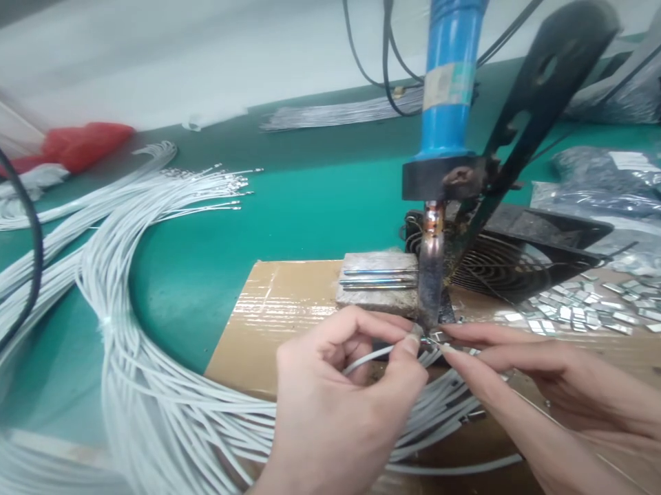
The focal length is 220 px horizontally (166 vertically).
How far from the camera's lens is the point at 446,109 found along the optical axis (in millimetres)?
80

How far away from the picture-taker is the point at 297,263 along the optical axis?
1.016 feet

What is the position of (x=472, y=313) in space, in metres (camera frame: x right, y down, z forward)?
(0.142, 0.088, 0.211)

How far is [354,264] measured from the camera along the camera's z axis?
220mm

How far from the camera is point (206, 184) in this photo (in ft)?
1.691

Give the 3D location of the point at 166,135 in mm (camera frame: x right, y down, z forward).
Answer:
(-616, -561, 859)

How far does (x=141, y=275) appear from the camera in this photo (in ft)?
1.253

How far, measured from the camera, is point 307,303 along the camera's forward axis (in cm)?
26.6

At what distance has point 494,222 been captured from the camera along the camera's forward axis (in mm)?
144

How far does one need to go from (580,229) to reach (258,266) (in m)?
0.334

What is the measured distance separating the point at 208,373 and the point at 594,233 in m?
0.370

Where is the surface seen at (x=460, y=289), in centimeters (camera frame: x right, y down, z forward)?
(14.1, 6.1, 22.8)

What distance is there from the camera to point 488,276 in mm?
181

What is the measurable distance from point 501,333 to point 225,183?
576 mm

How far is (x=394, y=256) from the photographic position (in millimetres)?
216
